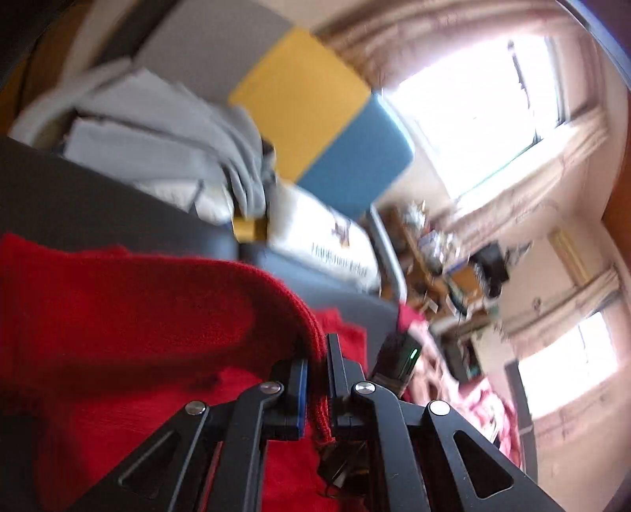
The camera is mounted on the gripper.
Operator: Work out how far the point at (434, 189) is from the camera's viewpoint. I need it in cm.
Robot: 138.1
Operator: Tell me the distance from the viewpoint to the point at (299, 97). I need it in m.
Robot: 0.617
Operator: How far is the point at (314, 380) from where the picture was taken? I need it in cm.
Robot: 10.2
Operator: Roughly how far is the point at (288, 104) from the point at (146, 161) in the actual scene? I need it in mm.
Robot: 476
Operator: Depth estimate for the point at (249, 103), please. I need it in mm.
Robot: 585
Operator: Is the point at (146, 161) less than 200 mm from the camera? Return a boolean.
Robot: false
